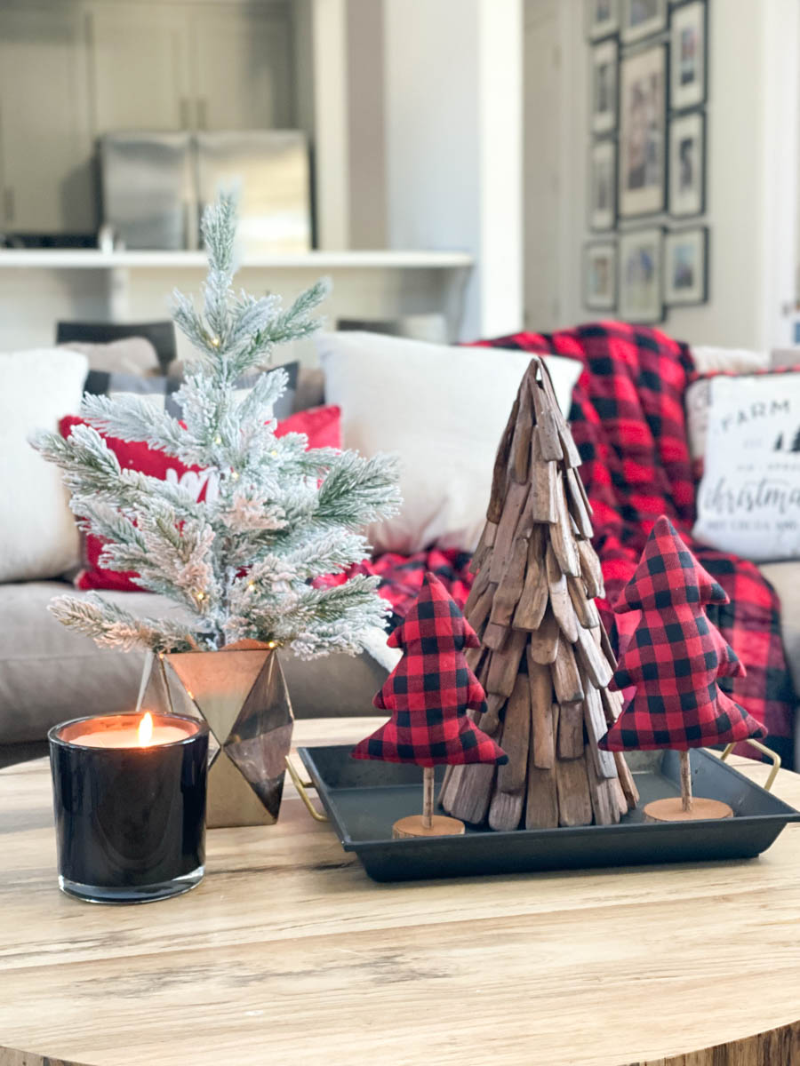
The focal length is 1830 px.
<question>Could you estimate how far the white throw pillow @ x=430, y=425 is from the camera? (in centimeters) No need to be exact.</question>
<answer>329 cm.</answer>
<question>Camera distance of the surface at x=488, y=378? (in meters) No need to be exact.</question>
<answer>3.34 m.</answer>
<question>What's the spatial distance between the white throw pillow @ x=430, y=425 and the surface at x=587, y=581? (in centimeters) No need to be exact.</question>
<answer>152 cm.</answer>
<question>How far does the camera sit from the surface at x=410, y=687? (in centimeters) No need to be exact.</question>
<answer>175 cm.</answer>
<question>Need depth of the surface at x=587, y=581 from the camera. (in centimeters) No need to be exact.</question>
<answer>180 cm.</answer>
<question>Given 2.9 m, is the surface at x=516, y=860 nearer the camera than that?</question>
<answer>Yes.</answer>
